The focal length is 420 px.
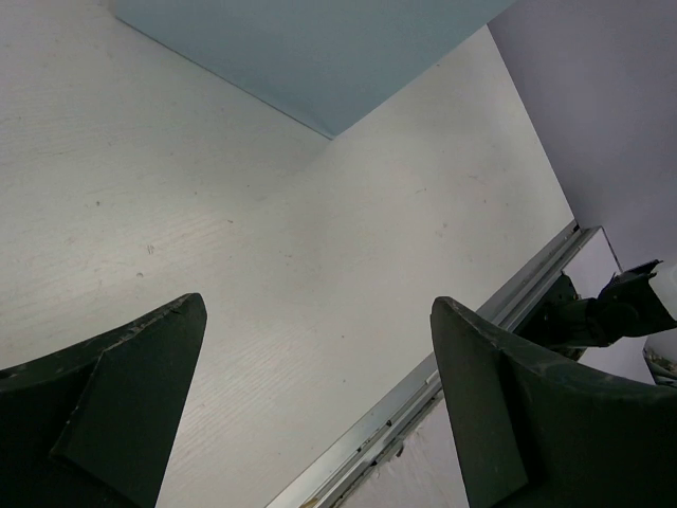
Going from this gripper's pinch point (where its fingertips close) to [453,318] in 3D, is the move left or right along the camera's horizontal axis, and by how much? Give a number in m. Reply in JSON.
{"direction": "right", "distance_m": 0.042}

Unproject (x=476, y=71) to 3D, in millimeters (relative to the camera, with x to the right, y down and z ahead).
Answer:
(220, -281, 621)

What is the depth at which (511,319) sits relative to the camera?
520 millimetres

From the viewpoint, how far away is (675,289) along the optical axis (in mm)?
429

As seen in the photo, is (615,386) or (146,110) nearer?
(615,386)

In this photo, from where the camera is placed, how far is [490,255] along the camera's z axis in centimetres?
53.1

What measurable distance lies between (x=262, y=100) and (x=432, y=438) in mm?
356

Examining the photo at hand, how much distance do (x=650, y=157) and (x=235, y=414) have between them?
71.8 centimetres

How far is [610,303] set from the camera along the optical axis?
0.473 m

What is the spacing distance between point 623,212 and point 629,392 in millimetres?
787

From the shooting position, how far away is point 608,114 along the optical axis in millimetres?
656

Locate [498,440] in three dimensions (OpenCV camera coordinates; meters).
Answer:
(0.036, 0.040, 0.089)

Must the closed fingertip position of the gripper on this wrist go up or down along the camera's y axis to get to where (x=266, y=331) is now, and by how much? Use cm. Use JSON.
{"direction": "down", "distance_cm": 4.2}

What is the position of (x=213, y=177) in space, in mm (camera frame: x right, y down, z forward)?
(-95, -65, 334)

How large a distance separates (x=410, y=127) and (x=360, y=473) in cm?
37.7

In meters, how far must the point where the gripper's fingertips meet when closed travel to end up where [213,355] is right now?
0.180

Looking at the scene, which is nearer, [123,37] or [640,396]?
[640,396]

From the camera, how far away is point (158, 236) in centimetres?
29.9

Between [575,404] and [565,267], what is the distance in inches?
25.81

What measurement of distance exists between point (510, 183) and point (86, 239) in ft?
1.786

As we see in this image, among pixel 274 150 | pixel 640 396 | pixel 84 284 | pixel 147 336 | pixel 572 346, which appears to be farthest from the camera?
pixel 572 346

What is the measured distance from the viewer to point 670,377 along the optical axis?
74.1 cm

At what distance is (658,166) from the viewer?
640mm

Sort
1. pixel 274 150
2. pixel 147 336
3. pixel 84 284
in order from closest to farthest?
pixel 147 336 → pixel 84 284 → pixel 274 150

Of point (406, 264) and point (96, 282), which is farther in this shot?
point (406, 264)

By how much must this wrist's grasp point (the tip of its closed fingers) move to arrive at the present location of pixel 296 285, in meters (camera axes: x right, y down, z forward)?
(-0.023, 0.006, 0.207)

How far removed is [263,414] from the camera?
1.027 feet
